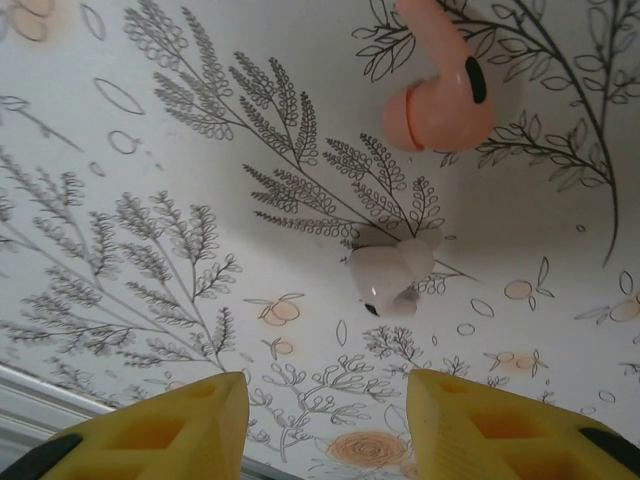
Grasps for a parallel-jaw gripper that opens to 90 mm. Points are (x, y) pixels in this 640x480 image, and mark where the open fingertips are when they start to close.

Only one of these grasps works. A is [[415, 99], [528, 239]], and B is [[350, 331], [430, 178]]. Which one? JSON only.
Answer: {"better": "B", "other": "misses"}

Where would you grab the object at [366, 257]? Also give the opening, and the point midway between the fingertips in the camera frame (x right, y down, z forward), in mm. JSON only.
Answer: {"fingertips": [[347, 214], [421, 298]], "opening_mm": 38, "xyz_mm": [18, 6, 109]}

